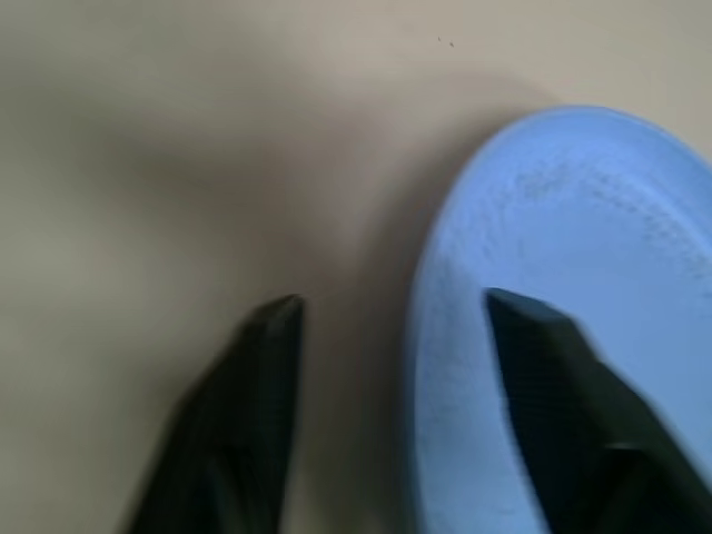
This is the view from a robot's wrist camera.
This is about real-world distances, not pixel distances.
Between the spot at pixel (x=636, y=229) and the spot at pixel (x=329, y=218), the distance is 136 millimeters.
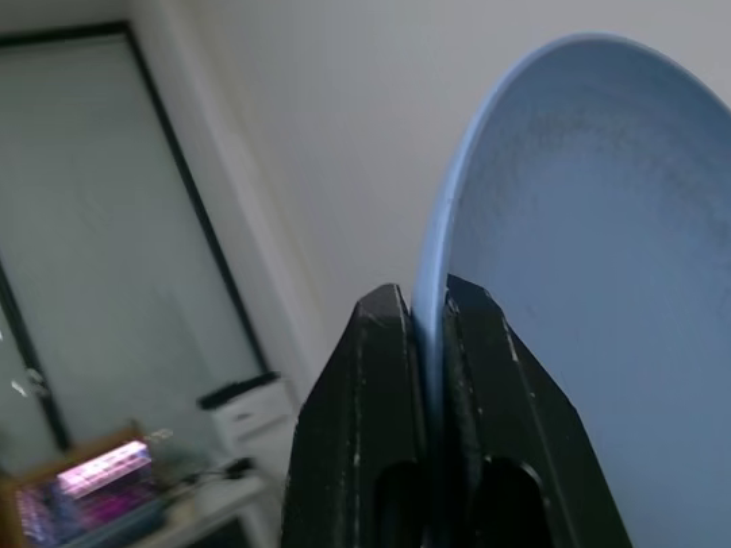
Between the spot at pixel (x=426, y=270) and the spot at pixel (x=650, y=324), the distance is 105 millimeters.
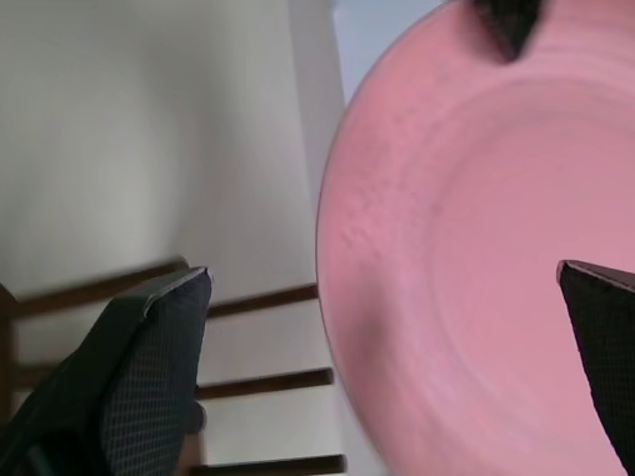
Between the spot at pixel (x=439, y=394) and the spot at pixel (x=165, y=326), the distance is 96 millimeters.
